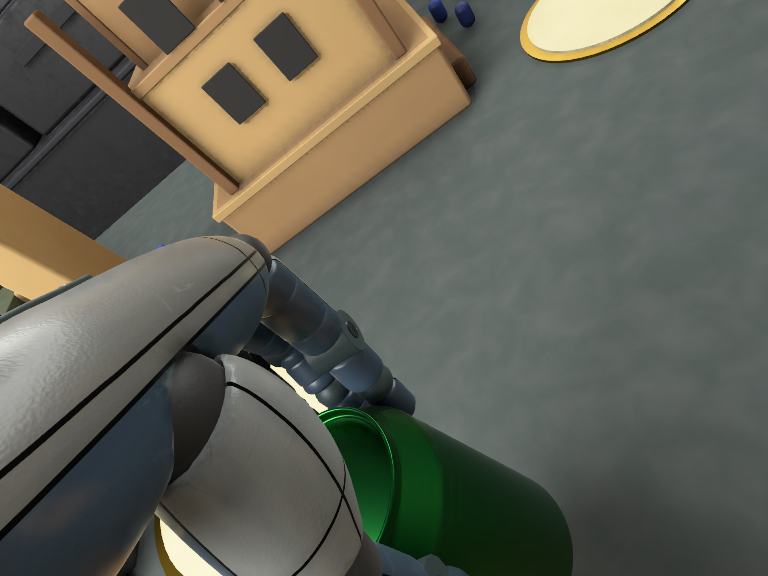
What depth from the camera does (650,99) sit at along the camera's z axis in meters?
0.63

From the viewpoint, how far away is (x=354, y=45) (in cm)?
76.8

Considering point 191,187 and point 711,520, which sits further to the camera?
point 191,187

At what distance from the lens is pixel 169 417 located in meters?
0.07

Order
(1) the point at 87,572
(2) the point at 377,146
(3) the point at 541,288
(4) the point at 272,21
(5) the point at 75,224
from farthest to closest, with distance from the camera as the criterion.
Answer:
(5) the point at 75,224
(2) the point at 377,146
(4) the point at 272,21
(3) the point at 541,288
(1) the point at 87,572

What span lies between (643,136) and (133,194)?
2342 mm

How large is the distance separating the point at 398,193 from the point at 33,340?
0.79 m

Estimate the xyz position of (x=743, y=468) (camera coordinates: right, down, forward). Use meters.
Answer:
(0.280, 0.140, 0.383)

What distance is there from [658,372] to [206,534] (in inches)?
18.58

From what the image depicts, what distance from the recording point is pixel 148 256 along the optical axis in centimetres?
9.9

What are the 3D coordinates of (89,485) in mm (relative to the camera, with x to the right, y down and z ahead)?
(-34, 23, 57)

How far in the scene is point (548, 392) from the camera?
1.656 feet

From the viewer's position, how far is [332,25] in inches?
29.22

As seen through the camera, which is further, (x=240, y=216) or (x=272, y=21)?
(x=240, y=216)

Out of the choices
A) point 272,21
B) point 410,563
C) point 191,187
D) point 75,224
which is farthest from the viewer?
point 75,224

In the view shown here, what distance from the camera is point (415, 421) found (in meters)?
0.16

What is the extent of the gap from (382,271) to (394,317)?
0.314ft

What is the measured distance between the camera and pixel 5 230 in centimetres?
72.4

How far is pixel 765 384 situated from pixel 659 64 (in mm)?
451

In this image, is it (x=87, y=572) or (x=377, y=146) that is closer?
(x=87, y=572)

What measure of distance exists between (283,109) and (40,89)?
190.4 cm

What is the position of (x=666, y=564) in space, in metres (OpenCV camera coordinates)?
(0.218, 0.213, 0.380)

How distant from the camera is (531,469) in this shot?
47.5 cm
